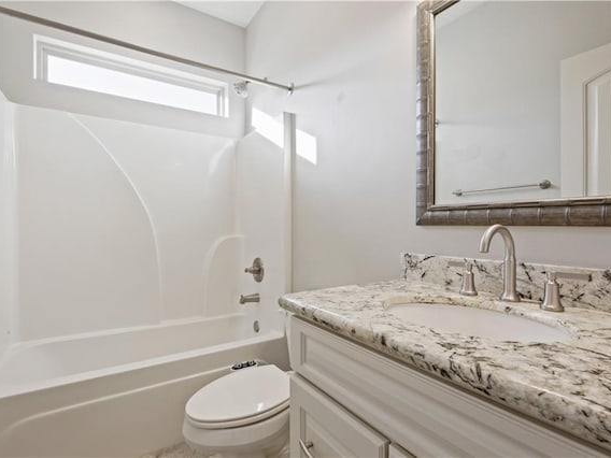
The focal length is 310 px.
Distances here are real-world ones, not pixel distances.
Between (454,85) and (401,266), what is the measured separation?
680mm

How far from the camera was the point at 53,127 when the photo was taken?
196 centimetres

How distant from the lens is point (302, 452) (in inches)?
33.4

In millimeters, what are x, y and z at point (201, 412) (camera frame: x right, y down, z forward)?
(-399, 704, 1185)

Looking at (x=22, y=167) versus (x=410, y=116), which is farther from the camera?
(x=22, y=167)

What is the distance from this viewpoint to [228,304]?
8.22 ft

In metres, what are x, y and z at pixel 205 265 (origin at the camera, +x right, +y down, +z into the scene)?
(-0.80, 0.29, 2.47)

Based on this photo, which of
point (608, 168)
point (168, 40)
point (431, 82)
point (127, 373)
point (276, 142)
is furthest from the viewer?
point (168, 40)

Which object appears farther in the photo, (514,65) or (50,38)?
(50,38)

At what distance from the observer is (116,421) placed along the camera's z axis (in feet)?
4.52

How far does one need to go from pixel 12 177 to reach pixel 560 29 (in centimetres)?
265

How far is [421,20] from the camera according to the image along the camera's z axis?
1162 mm

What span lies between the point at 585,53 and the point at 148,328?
2.53 m

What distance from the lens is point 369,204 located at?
1409 millimetres

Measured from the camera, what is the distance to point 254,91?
2.53 m

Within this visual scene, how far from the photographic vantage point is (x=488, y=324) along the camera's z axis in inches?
32.3

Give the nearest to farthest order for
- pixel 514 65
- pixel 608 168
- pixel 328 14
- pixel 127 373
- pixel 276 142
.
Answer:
pixel 608 168 < pixel 514 65 < pixel 127 373 < pixel 328 14 < pixel 276 142

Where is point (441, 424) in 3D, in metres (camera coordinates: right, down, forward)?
(0.23, 0.33, 0.52)

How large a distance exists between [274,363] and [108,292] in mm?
1258

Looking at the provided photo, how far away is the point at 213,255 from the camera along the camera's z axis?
249cm

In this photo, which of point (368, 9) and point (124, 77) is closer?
point (368, 9)

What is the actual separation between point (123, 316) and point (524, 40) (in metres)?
2.55

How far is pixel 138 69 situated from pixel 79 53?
1.23 ft
